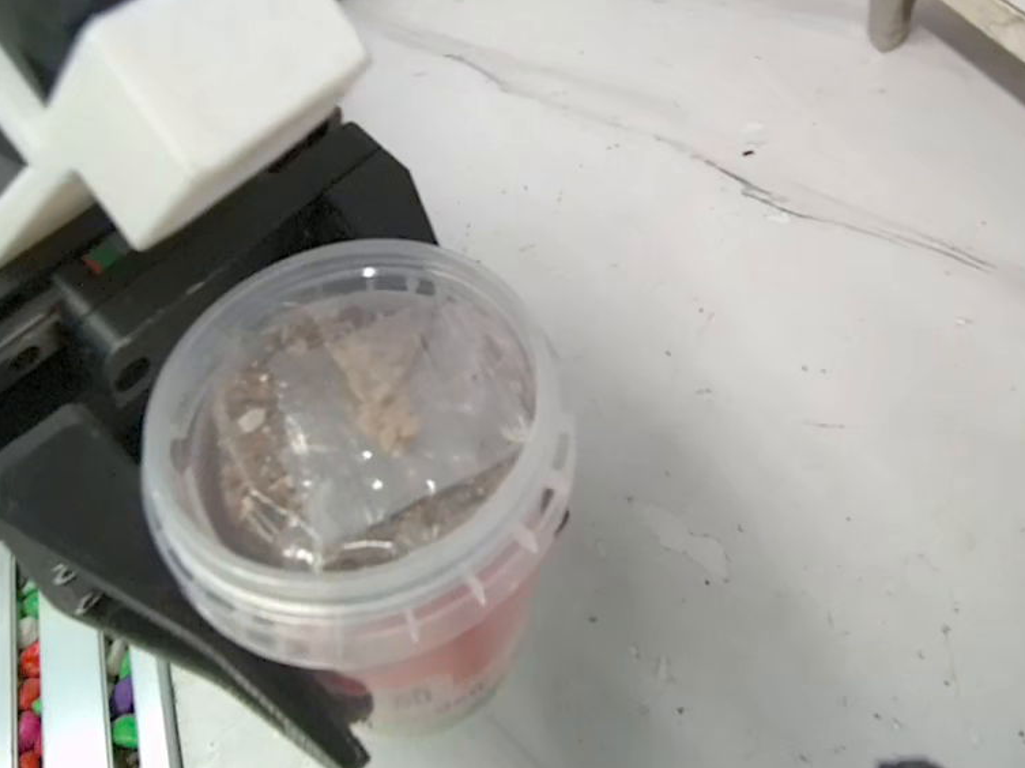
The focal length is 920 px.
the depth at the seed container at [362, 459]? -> 14.4 cm.
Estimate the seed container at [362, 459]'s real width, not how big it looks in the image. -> Somewhere near 6.8 cm.
